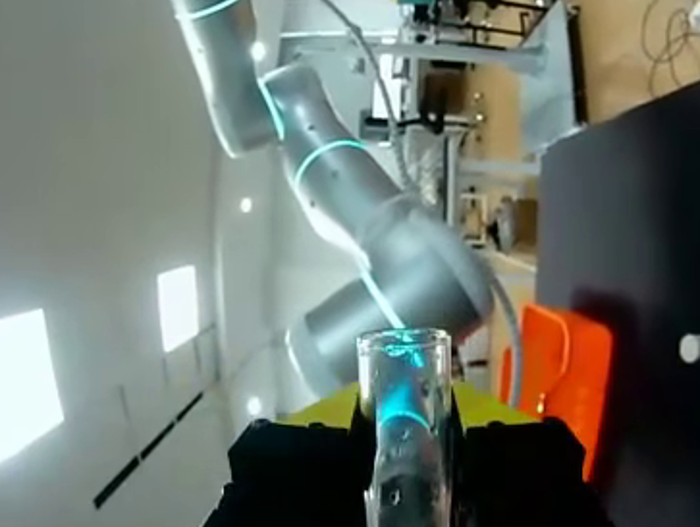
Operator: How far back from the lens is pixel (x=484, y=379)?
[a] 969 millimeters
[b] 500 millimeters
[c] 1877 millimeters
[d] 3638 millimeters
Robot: [d]
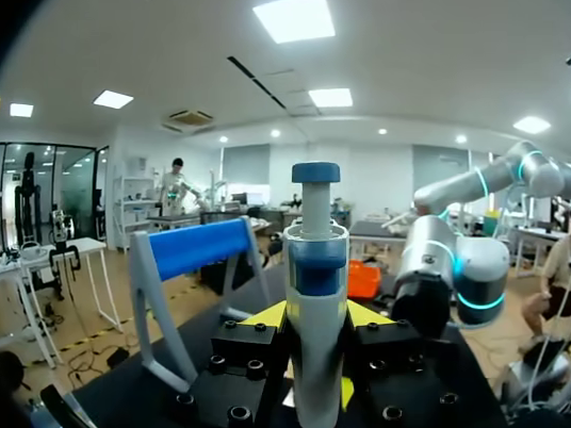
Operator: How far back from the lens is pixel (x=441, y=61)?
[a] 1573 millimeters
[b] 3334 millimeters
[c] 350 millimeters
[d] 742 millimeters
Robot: [a]
